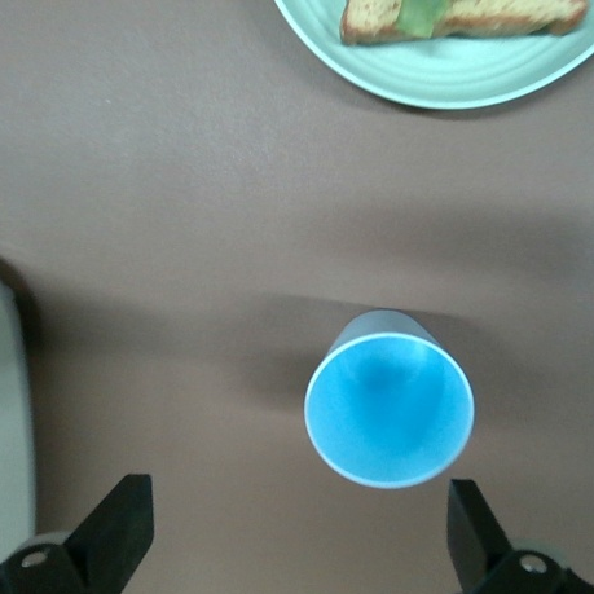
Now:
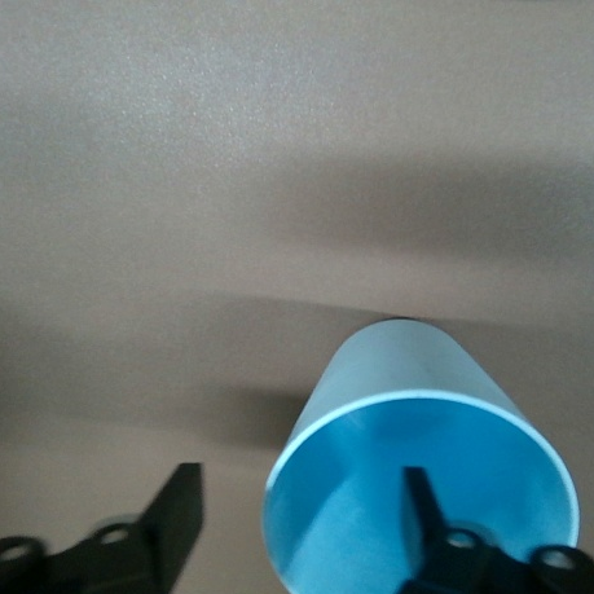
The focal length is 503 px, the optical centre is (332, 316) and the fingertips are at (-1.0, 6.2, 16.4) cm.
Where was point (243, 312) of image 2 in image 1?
[282, 305]
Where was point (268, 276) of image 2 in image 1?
[300, 282]
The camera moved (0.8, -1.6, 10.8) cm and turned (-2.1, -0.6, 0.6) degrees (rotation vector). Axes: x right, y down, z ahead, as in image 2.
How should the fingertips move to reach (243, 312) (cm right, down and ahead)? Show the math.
Match in image 1: (282, 305)
Lens distortion: small
Corrected for the turn = (282, 305) rotated by (2.1, 0.6, -0.6) degrees = (287, 287)
Shift in x = 287 - 243 = 44 px
Pixels from centre = 287 - 332 = -45 px
Depth = (focal length * move right - pixels from centre * move ahead) / shift = (503 * 0.8 - (-45) * 10.8) / 44 = (402.4 - (-486)) / 44 = 888.4 / 44 = 20.2 cm
Right of the camera = (x - centre x) * depth / focal length = (243 - 332) * 20.2 / 503 = -3.6 cm
Down from the camera = (y - centre y) * depth / focal length = (312 - 316) * 20.2 / 503 = -0.2 cm
From the fingertips = (right, down, depth) - fingertips = (-3.6, -0.2, 20.2) - (-1.0, 6.2, 16.4) = (-2.6, -6.4, 3.8) cm
Is that point where the fingertips would close? no
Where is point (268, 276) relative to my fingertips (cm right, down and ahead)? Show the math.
Match in image 1: (300, 282)
Lens distortion: small
Corrected for the turn = (300, 282) rotated by (2.1, 0.6, -0.6) degrees = (305, 264)
Shift in x = 305 - 268 = 37 px
Pixels from centre = 305 - 332 = -27 px
Depth = (focal length * move right - pixels from centre * move ahead) / shift = (503 * 0.8 - (-27) * 10.8) / 37 = (402.4 - (-291.6)) / 37 = 694 / 37 = 18.8 cm
Right of the camera = (x - centre x) * depth / focal length = (268 - 332) * 18.8 / 503 = -2.4 cm
Down from the camera = (y - centre y) * depth / focal length = (276 - 316) * 18.8 / 503 = -1.5 cm
From the fingertips = (right, down, depth) - fingertips = (-2.4, -1.5, 18.8) - (-1.0, 6.2, 16.4) = (-1.4, -7.7, 2.4) cm
Is that point where the fingertips would close? no
